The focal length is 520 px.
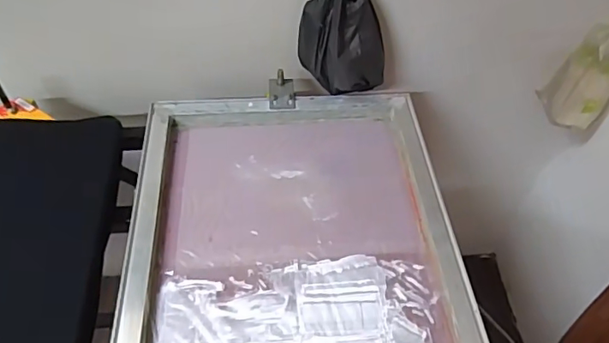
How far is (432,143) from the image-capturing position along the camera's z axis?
1.436 meters

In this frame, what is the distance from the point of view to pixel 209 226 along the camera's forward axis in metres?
0.783

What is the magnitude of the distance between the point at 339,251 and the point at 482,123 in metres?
0.737

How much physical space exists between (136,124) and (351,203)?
16.79 inches

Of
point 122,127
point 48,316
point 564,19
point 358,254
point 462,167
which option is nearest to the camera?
point 48,316

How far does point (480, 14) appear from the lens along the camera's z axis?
3.844ft

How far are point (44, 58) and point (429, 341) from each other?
866mm

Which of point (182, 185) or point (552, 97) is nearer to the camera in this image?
point (182, 185)

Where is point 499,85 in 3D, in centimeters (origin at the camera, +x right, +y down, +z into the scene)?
(48.1, -21.2, 124.6)

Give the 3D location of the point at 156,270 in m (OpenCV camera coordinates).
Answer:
(-0.203, 0.136, 0.730)

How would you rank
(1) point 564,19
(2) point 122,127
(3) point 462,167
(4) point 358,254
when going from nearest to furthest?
(4) point 358,254 → (2) point 122,127 → (1) point 564,19 → (3) point 462,167

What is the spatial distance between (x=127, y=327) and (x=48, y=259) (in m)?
0.161

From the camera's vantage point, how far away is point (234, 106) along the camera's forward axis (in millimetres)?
917

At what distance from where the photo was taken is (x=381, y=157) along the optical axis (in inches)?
34.77

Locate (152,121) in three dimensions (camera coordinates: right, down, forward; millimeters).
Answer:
(-256, -85, 892)

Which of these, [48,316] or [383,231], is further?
[383,231]

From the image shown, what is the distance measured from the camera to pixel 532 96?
1204 millimetres

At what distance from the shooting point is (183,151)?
0.882 meters

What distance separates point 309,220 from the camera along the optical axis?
31.27 inches

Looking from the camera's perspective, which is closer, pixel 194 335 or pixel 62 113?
pixel 194 335

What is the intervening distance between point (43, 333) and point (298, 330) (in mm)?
317

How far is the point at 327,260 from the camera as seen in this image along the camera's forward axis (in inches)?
29.44

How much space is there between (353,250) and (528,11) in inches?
27.95
